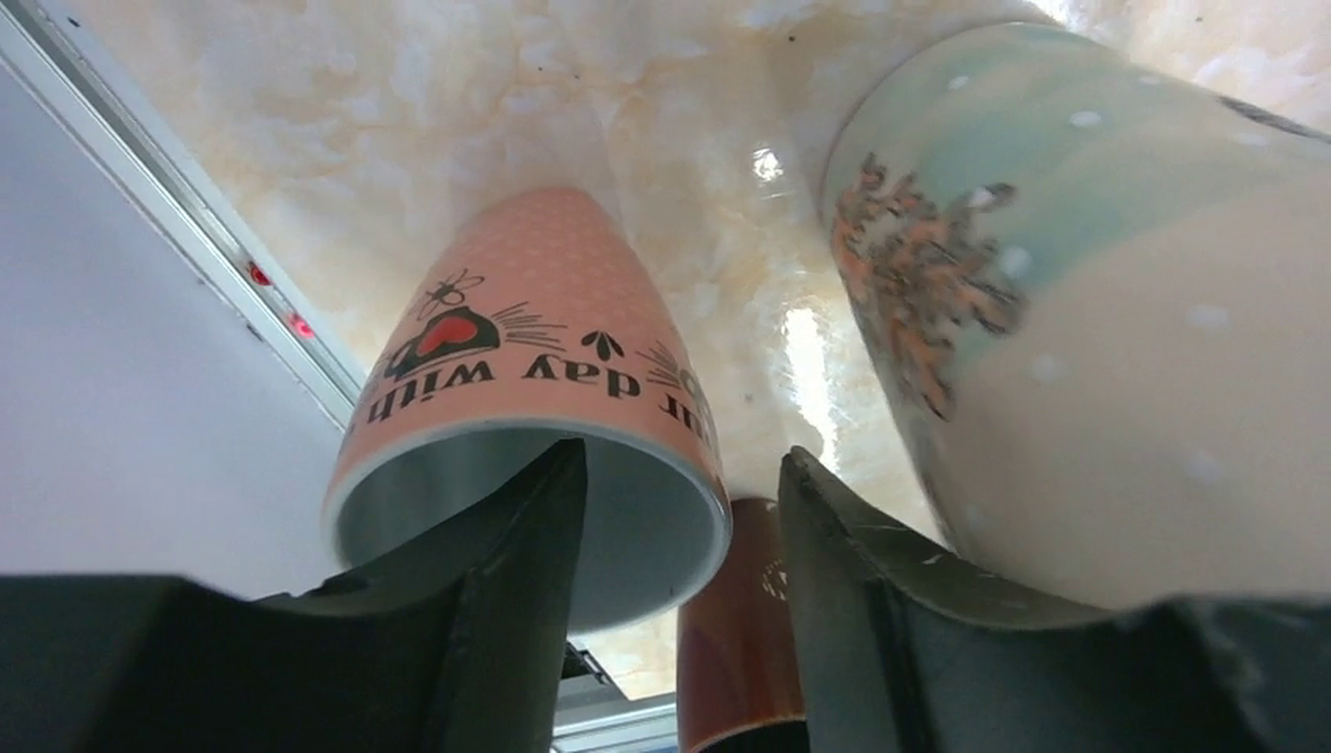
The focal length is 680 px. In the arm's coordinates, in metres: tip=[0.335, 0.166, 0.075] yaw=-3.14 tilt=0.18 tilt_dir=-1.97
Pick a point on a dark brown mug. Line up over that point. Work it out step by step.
Dark brown mug: pixel (736, 698)
Going straight down, the gripper lands at: (676, 464)
Gap right in the picture ≈ 0.018 m
Gap up in the picture ≈ -0.090 m
Picture right, in the arm's axes = (cos(yaw), sin(yaw)) = (cos(-3.14), sin(-3.14)) = (-1.000, -0.002)
Picture up, in the arm's axes = (-sin(yaw), cos(yaw)) = (0.002, -1.000)
Move = gap right × picture right + gap up × picture up = 0.018 × (-1.000, -0.002) + (-0.090) × (0.002, -1.000) = (-0.018, 0.090) m
Target = tip + move = (0.335, 0.166) + (-0.018, 0.090) = (0.317, 0.256) m
Length of the move = √((-0.018)² + 0.090²) = 0.092 m
Lined up before the move (within 0.02 m)? 0.092 ≥ 0.02, so no
